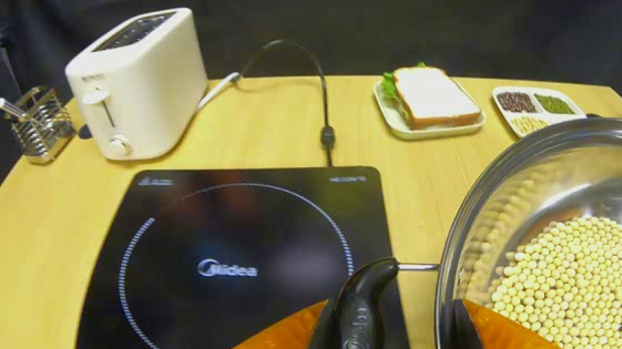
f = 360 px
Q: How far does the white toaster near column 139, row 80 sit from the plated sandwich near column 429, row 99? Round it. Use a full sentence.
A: As the crow flies, the plated sandwich near column 429, row 99 to the white toaster near column 139, row 80 is 0.37 metres.
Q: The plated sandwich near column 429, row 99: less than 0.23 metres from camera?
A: no
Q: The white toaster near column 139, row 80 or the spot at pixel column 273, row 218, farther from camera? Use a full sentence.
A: Of the white toaster near column 139, row 80 and the spot at pixel column 273, row 218, the more distant from the viewpoint is the white toaster near column 139, row 80.
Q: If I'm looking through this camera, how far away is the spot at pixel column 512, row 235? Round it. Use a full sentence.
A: Seen from the camera, the spot at pixel column 512, row 235 lies at a depth of 0.19 metres.
